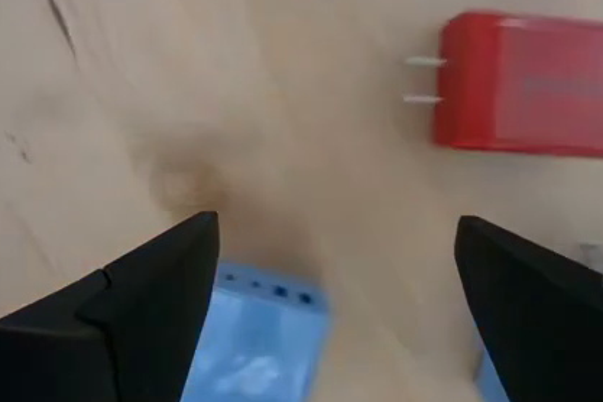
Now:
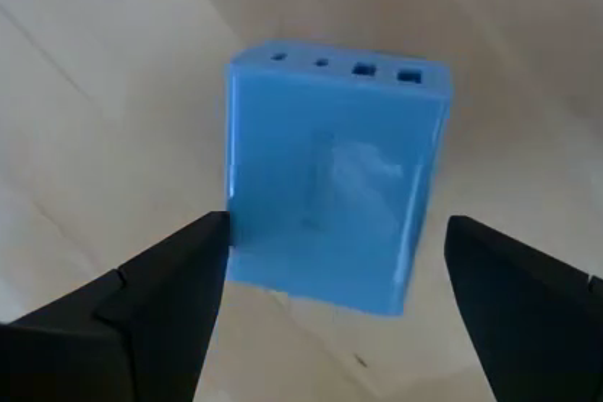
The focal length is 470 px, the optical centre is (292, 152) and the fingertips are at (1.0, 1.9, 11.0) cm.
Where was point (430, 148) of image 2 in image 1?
[313, 357]
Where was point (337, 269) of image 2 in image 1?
out of view
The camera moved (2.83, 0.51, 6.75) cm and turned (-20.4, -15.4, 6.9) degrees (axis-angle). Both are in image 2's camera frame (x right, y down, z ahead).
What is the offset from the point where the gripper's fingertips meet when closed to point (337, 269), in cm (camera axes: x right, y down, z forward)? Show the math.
In image 1: out of view, so can't triangulate
Depth by eye ≈ 10.4 cm
Right of the camera = (x − centre x) × depth ÷ focal length = (337 − 292) × 10.4 ÷ 470 = 1.0 cm
Down from the camera = (y − centre y) × depth ÷ focal length = (269 − 152) × 10.4 ÷ 470 = 2.6 cm
Offset = (right, down, depth) − fingertips = (1.0, 2.6, 10.4) − (1.0, 1.9, 11.0) = (0.0, 0.7, -0.6) cm
If I closed now, would that point be between the fingertips? yes
